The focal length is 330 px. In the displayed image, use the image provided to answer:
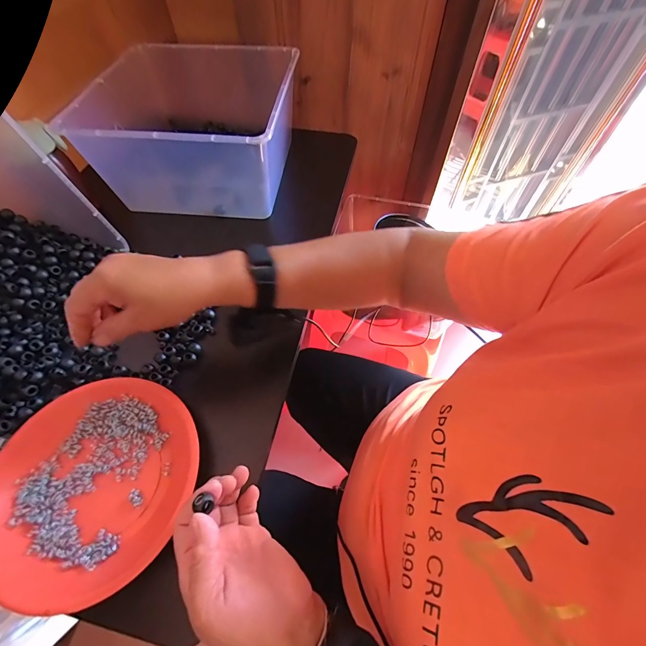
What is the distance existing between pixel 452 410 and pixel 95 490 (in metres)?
0.347

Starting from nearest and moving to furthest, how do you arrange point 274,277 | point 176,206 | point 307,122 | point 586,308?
1. point 586,308
2. point 274,277
3. point 176,206
4. point 307,122

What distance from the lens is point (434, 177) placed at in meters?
0.966

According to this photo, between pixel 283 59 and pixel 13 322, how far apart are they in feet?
1.921

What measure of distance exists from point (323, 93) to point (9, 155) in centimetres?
55.4

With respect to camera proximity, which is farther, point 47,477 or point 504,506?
point 47,477

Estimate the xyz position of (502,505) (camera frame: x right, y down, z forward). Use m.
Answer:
(0.106, 0.108, 0.192)

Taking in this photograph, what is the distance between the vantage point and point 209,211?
0.543 meters

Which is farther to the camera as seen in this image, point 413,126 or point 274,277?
point 413,126

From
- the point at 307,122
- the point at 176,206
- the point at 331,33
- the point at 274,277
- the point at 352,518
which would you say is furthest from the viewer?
the point at 307,122

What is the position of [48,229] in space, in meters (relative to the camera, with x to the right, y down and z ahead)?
(-0.372, -0.127, 0.441)

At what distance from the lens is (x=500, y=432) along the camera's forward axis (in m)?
0.212

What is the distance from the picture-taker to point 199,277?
0.946ft

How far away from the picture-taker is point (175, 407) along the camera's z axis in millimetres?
350

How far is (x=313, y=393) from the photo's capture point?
0.605 m

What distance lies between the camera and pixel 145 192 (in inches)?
20.21

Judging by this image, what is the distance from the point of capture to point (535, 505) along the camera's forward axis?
18.2cm

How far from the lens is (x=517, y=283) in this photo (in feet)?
0.755

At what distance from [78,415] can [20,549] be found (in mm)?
120

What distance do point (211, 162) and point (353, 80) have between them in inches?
16.73

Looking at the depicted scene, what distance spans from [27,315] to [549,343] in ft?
1.828

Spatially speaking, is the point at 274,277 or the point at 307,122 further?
the point at 307,122

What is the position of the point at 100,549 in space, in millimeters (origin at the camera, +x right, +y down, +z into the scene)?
(-200, 204, 294)
